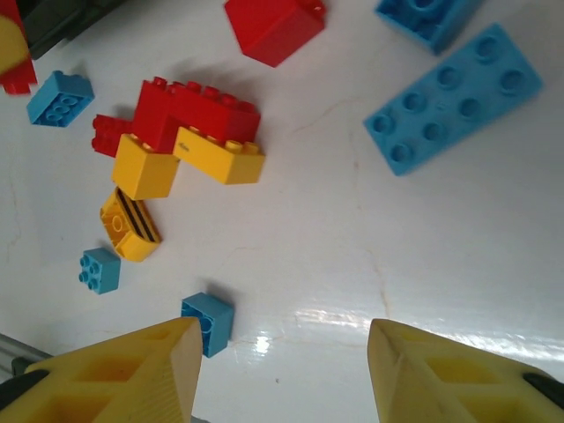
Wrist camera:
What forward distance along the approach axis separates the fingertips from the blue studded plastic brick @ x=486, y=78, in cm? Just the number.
7.5
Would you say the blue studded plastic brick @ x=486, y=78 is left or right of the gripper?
right
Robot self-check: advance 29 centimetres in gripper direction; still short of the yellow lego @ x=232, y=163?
nope
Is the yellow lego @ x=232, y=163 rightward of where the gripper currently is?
nope
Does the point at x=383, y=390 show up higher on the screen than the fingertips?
nope
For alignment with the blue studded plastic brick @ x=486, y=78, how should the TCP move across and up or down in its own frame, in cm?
right: 7.9 / up: 5.8
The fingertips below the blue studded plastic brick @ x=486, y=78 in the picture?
yep
